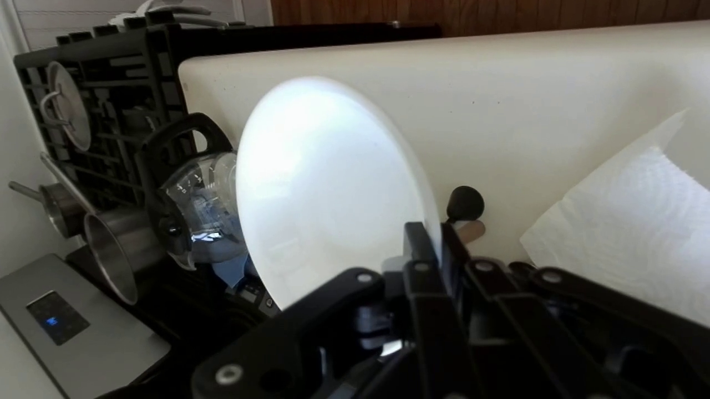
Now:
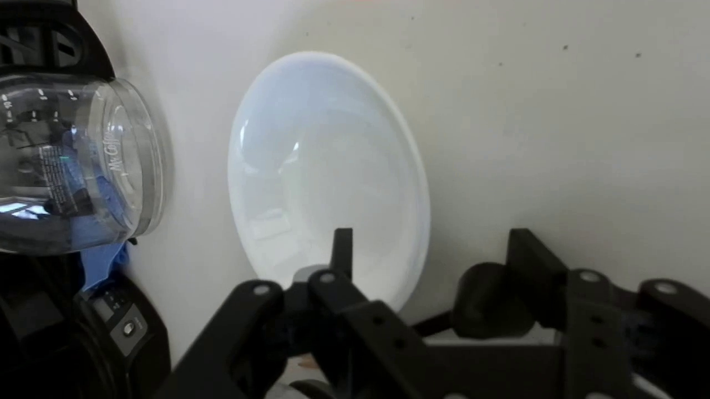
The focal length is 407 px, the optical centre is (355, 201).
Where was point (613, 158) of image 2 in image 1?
[499, 139]
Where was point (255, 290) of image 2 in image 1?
on the gripper
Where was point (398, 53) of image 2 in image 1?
[404, 111]
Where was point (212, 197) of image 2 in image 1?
hidden
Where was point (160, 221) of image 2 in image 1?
hidden
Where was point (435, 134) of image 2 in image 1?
[430, 144]
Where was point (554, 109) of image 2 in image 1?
[474, 125]
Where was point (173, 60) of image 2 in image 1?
hidden
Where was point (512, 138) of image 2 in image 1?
[462, 139]
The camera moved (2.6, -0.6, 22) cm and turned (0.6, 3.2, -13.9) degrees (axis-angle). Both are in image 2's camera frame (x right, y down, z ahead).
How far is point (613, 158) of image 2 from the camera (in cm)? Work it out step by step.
In image 1: (499, 139)
Lens distortion: small
With the camera's turn undone = (499, 139) rotated by (-0.6, -3.2, 13.9) degrees = (484, 177)
Parallax in x = 484 - 613 = -129 px
Pixels from centre = 484 - 355 = 129 px
Depth = (focal length * move right - pixels from centre * move ahead) / parallax = (407 * 2.6 - 129 * 22) / (-129) = (1058.2 - 2838) / (-129) = -1779.8 / (-129) = 13.8 cm
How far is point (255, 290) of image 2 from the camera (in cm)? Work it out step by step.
In image 1: it moves with the camera, so can't triangulate
Depth by eye ≈ 11.2 cm
